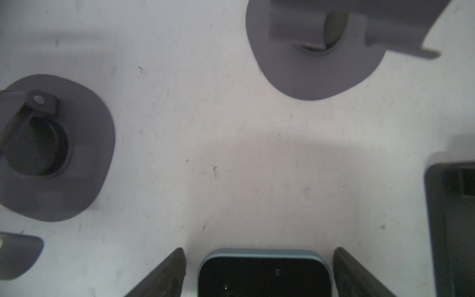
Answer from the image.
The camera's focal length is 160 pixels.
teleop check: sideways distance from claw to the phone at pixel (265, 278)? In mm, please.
Right: 6 mm.
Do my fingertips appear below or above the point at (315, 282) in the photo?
Above.
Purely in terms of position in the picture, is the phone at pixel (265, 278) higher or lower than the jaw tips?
Lower.
